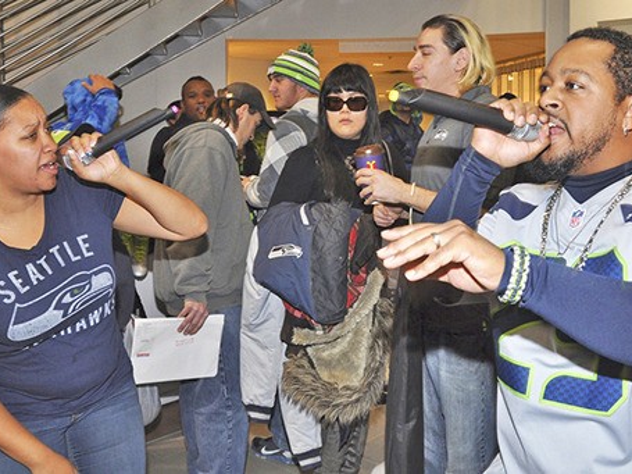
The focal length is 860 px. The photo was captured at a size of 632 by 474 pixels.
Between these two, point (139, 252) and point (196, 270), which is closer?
point (196, 270)

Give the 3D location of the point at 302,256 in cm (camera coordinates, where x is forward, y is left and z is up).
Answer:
(319, 5, -7)

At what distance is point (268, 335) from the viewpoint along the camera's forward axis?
3.56m

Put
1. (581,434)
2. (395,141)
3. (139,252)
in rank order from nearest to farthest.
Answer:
(581,434) → (139,252) → (395,141)

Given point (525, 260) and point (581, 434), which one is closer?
point (525, 260)

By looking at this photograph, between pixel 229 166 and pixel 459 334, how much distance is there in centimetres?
134

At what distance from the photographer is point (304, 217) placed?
3212mm

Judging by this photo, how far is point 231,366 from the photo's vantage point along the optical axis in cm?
367

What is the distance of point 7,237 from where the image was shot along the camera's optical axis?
7.52ft

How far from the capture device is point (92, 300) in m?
2.39

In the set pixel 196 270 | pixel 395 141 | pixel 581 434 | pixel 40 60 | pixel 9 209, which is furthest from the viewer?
pixel 40 60

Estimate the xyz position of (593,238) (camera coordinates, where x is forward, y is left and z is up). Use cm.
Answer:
(168, -55, 0)

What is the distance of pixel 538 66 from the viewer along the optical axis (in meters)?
11.5

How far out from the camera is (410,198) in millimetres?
2808

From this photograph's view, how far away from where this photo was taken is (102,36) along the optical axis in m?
7.16

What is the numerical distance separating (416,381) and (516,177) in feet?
2.53

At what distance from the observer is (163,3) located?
7.03 meters

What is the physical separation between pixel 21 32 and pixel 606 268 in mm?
6728

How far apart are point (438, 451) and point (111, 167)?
58.4 inches

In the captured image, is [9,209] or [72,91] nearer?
[9,209]

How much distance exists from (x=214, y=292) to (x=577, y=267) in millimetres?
2162

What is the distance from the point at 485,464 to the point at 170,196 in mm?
1381

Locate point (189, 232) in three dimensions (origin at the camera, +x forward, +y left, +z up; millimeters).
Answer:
(2622, 383, 13)
